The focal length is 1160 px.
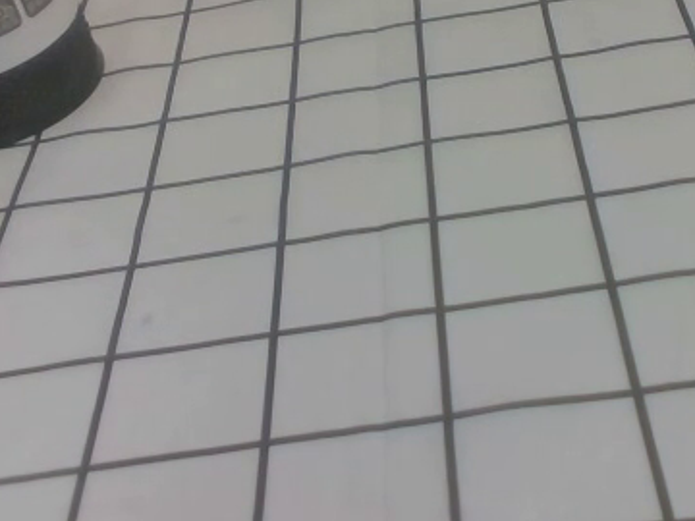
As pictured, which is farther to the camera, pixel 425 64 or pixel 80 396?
pixel 425 64

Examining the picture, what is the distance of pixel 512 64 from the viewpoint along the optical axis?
0.411m

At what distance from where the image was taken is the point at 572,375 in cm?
29.7

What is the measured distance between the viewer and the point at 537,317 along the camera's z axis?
31.5cm

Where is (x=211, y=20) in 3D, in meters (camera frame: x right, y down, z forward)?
(-0.056, -0.099, 0.483)

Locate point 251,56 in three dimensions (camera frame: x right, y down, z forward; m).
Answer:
(-0.037, -0.079, 0.454)

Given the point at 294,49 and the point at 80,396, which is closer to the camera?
the point at 80,396

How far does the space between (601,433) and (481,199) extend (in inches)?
3.97

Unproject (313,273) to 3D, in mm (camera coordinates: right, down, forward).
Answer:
(-10, 4, 351)

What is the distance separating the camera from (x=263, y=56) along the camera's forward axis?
45.2 centimetres

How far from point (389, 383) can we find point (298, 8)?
216 millimetres

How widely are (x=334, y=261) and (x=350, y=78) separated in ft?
0.334

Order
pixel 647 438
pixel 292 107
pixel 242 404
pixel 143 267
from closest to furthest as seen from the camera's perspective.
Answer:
1. pixel 647 438
2. pixel 242 404
3. pixel 143 267
4. pixel 292 107

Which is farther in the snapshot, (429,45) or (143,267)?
(429,45)

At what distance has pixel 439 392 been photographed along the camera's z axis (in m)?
0.304

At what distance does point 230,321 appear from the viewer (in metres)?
0.343

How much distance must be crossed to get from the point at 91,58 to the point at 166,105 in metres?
0.040

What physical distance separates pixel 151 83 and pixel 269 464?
0.669ft

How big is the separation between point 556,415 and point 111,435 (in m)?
0.120

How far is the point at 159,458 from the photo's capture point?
30.9 centimetres

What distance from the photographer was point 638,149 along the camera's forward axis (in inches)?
14.18

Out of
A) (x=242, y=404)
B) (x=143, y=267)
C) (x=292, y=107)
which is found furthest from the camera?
(x=292, y=107)

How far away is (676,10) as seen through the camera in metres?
0.414
